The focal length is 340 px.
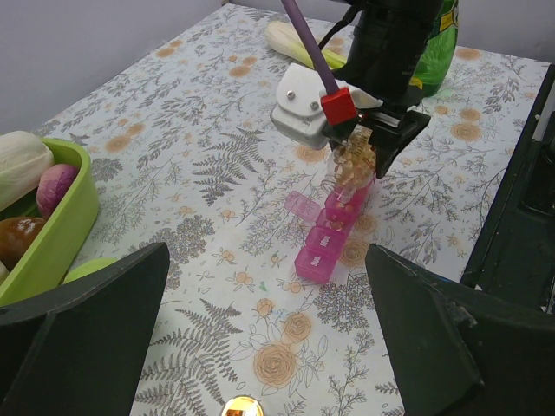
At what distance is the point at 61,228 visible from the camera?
368 mm

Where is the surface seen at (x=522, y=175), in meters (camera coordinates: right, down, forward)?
(0.314, -0.045, 0.419)

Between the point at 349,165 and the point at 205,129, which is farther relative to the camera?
the point at 205,129

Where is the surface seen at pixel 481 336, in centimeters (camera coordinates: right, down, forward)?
(4.3, 2.6, 6.9)

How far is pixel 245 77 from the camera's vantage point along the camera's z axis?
628mm

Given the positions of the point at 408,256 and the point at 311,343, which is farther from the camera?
the point at 408,256

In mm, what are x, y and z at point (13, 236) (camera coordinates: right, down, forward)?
(-275, 27, 360)

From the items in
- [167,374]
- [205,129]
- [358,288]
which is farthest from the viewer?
[205,129]

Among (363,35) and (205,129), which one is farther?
(205,129)

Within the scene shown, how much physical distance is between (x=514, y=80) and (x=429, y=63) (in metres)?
0.17

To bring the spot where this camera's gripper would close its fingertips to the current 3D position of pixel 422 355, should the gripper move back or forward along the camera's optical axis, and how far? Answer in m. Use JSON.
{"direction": "back", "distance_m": 0.054}

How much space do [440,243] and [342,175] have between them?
13.5 centimetres

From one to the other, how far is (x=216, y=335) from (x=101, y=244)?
200 millimetres

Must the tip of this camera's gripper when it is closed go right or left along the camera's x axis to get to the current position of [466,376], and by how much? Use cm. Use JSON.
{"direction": "right", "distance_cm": 4.5}

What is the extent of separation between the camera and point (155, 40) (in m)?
0.76

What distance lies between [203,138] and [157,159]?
7.7 cm

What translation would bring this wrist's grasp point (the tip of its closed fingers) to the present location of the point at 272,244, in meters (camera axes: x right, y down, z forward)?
(0.004, 0.021, 0.249)

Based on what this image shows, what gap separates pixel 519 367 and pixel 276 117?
209 mm

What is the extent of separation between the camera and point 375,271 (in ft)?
0.46

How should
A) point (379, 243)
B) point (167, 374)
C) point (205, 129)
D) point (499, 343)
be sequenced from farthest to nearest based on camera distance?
point (205, 129)
point (379, 243)
point (167, 374)
point (499, 343)

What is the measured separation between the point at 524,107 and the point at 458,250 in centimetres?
28.7

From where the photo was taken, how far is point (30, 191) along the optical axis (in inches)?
16.38

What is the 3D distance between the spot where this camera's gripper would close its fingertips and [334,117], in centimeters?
10.5

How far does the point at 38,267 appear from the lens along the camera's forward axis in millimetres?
344

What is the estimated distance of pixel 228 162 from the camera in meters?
0.49

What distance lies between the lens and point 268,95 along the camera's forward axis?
1.914ft

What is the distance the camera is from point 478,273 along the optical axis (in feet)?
1.15
